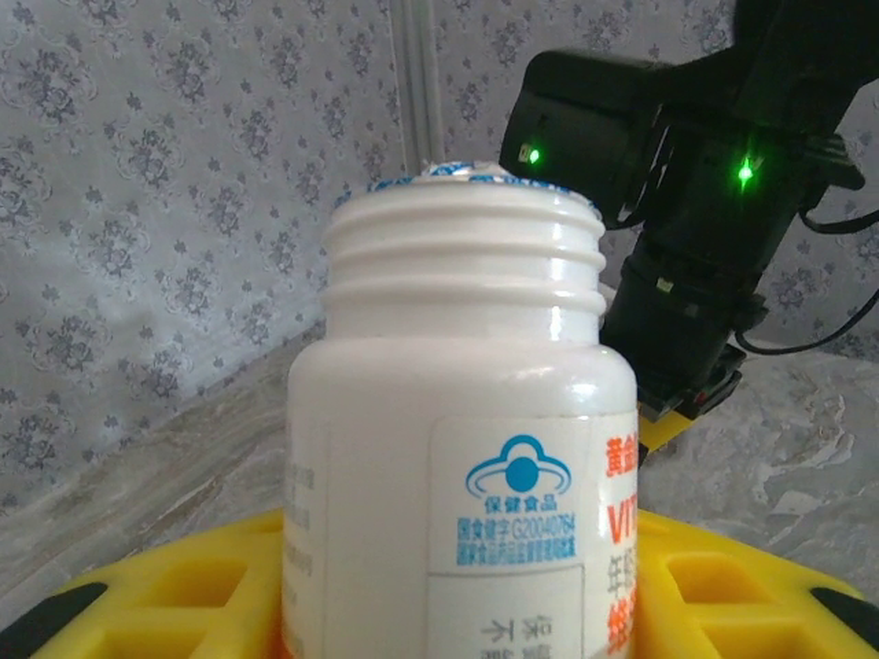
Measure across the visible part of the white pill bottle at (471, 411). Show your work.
True span ≈ 4.0 cm
Opposite edges: (288, 409), (636, 413)
Apparent span = √((636 − 288)² + (413 − 409)²) = 348 px
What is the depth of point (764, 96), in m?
0.18
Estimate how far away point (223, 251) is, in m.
0.56
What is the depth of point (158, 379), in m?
0.52
